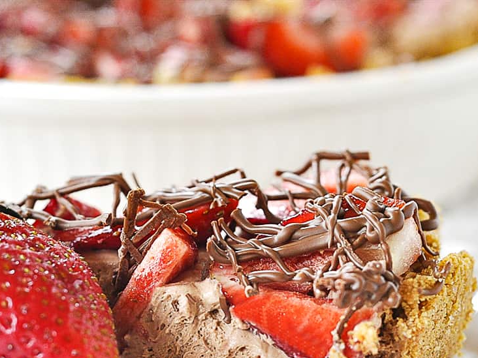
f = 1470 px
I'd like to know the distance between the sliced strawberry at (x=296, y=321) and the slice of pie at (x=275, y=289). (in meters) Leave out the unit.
0.008

